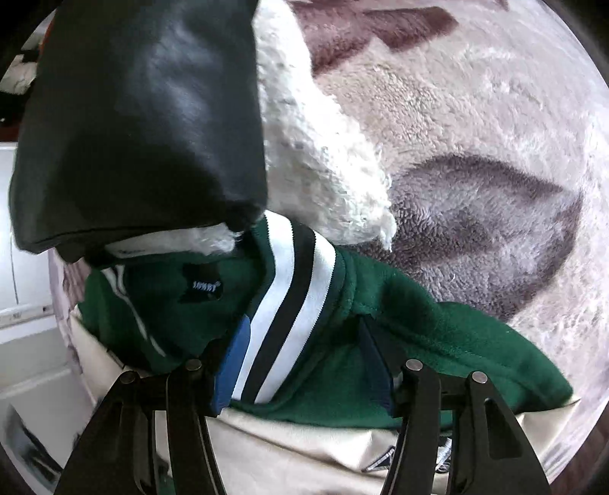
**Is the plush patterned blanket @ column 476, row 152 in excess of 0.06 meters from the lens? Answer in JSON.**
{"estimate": true}

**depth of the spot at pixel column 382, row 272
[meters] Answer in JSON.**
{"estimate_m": 0.113}

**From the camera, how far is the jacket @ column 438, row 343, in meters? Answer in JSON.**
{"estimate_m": 0.101}

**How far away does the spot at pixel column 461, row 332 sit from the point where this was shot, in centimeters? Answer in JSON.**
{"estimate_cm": 10.1}

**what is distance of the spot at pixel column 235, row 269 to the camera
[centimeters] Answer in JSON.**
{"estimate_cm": 11.3}

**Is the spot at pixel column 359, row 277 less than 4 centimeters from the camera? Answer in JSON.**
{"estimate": false}

